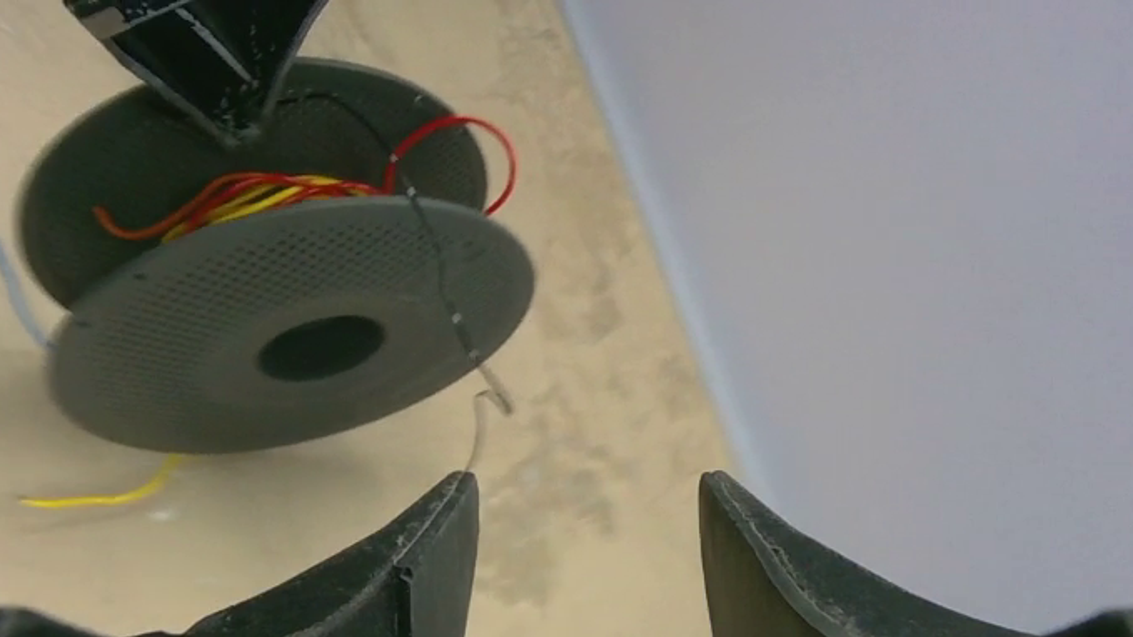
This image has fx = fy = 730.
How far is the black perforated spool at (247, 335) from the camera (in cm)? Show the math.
Actual size: about 18.4 cm
Opposite edges: (53, 384), (529, 265)
Size in the image = sqrt((529 - 53)^2 + (384 - 265)^2) = 491 px
Distance from the camera = focal length * actual size / size in the image = 730 * 18.4 / 491 = 27.4 cm
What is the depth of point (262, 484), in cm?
39.5
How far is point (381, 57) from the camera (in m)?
0.535
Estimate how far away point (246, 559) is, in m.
0.378
